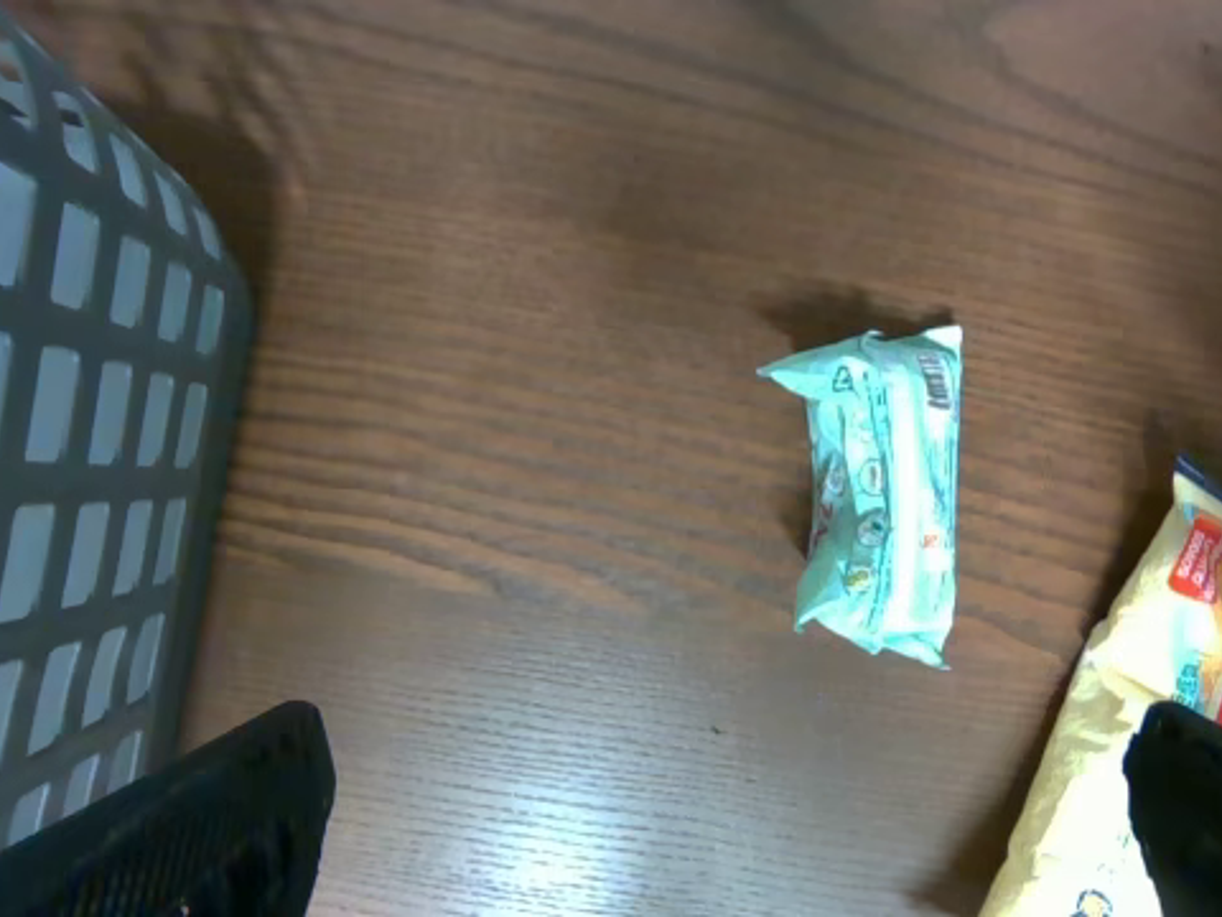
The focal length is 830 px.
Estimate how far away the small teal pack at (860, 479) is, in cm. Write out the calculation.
True size ~ 10.7 cm
Endpoints: (860, 337), (860, 645)
Apparent size = 645 - 337 = 308 px
Distance = focal length * true size / apparent size = 830 * 10.7 / 308 = 28.8 cm
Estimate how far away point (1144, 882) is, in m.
0.295
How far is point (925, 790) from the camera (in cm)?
31.6
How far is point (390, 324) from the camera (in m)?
0.315
